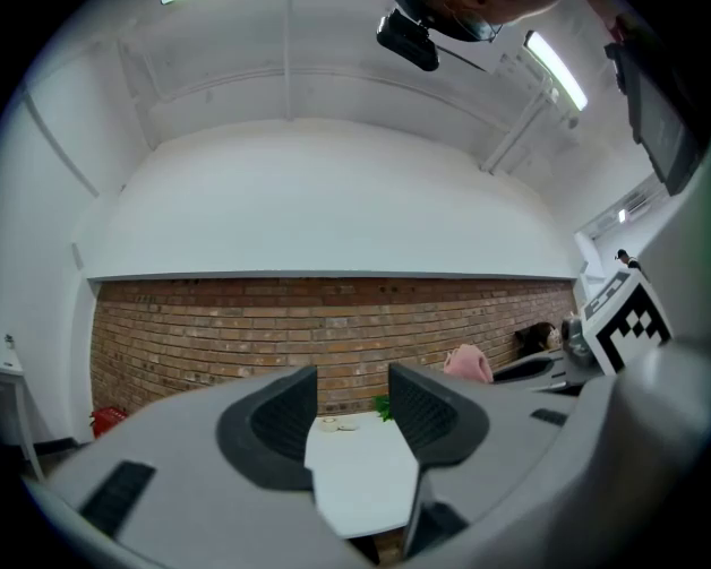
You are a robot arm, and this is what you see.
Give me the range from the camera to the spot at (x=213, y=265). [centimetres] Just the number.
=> 67.0
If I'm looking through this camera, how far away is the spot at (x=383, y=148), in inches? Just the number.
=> 47.3
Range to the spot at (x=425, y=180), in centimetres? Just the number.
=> 114.5
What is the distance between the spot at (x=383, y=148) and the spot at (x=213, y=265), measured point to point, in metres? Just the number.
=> 1.497
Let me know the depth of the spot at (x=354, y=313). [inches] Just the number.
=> 34.0
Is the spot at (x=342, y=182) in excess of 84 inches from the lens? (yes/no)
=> no
